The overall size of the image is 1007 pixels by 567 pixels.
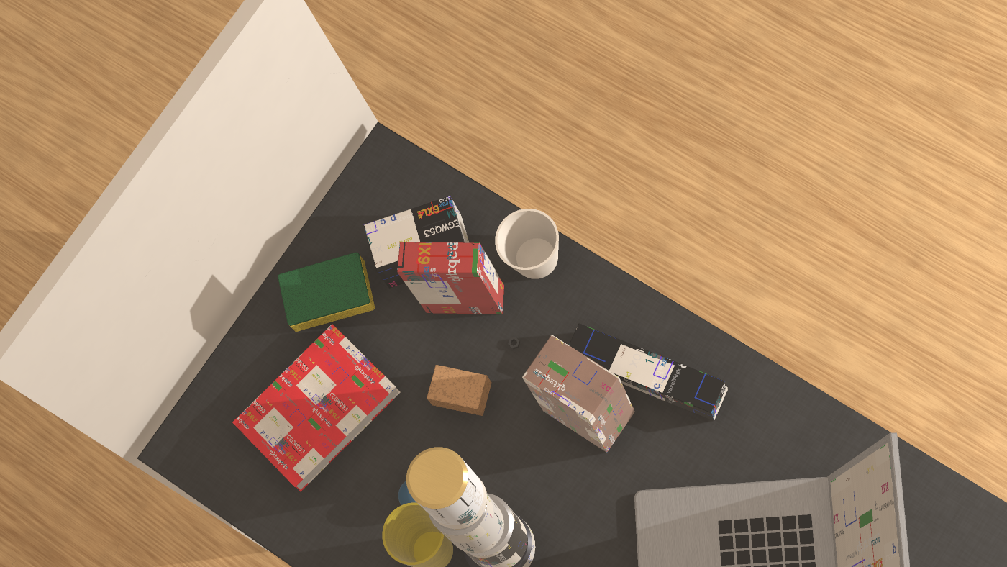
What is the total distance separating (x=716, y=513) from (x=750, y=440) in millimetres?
102

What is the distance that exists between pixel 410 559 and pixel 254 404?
28.8 centimetres

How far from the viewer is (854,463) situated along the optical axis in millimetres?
2386

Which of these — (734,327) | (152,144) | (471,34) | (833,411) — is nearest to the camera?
(152,144)

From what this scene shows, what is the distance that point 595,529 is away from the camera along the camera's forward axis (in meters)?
2.519

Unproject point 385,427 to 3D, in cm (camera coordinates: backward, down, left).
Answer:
(-260.3, 18.0, 14.8)

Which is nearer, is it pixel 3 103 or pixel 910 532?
pixel 910 532

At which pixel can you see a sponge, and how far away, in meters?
[326,291], 2.635 meters

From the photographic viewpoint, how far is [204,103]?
235.4 cm

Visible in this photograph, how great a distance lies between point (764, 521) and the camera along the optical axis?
97.42 inches

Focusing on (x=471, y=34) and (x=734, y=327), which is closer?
(x=734, y=327)

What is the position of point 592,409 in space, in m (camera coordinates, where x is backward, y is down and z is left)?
(-2.391, 0.145, -0.103)

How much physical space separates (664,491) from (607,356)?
17.8cm

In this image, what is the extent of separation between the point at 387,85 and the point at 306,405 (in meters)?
1.035

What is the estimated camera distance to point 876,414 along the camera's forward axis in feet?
10.504

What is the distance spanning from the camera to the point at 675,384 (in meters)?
2.515

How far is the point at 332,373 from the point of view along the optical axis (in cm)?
260.7

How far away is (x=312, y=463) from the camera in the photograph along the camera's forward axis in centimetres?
257.6
